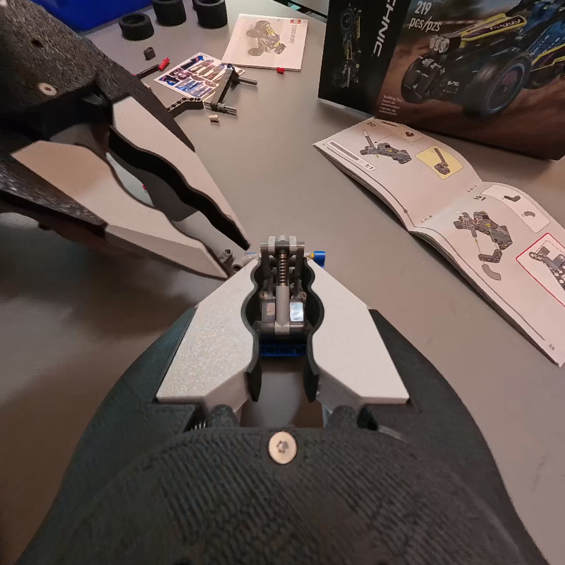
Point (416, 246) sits 20.0 centimetres from the camera.
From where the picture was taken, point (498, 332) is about 17.0 centimetres away.
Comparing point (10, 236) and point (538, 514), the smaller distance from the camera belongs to point (538, 514).
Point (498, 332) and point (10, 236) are 39.0 centimetres apart.
